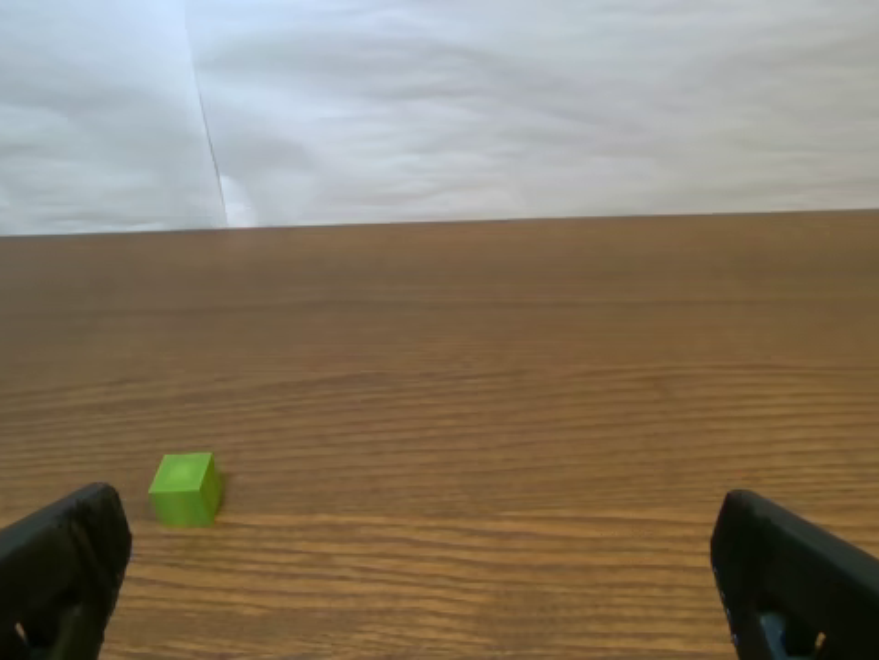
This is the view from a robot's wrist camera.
Hey, how wide's the green cube located at (185, 492)? Write numbers in words.
Four centimetres.
Compute the depth of the green cube located at (185, 492) in camera coordinates. Write numbers in words.
Thirty-one centimetres.
